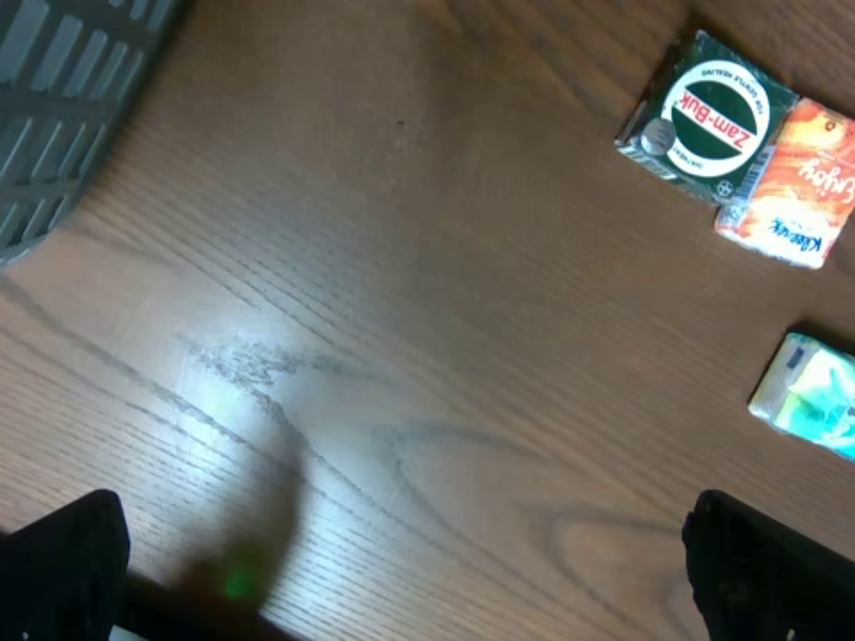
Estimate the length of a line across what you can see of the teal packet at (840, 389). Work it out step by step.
Actual size: about 5.1 cm
Endpoints: (818, 442), (854, 356)
Apparent size = sqrt((854 - 818)^2 + (442 - 356)^2) = 93 px
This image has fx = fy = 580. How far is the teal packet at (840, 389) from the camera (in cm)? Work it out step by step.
Distance from the camera = focal length * actual size / apparent size = 580 * 5.1 / 93 = 31.8 cm
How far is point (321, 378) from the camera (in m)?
0.337
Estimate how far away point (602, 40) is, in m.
0.300
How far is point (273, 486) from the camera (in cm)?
35.2
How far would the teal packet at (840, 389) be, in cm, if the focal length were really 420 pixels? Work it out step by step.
Distance from the camera = focal length * actual size / apparent size = 420 * 5.1 / 93 = 23.0 cm
